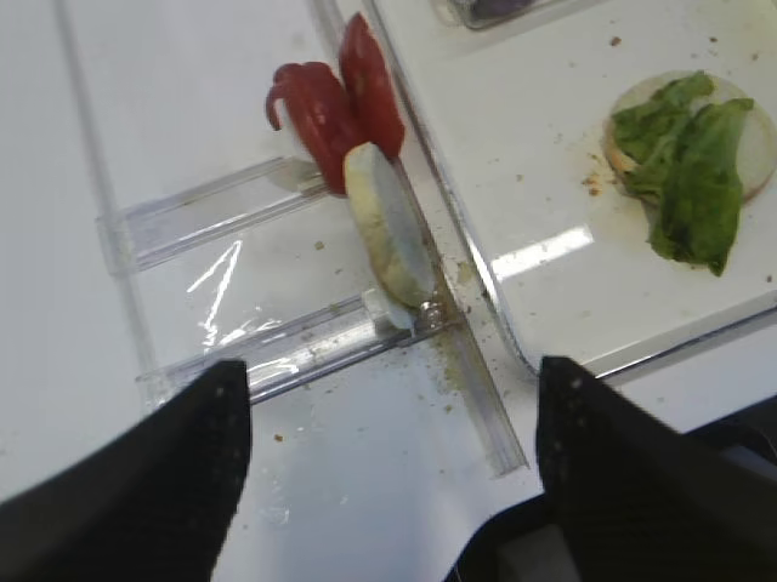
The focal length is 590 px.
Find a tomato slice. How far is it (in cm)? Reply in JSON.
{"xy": [362, 66], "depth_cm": 32.2}
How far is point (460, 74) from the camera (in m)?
0.380
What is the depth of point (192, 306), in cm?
35.0
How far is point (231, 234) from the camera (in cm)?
36.1
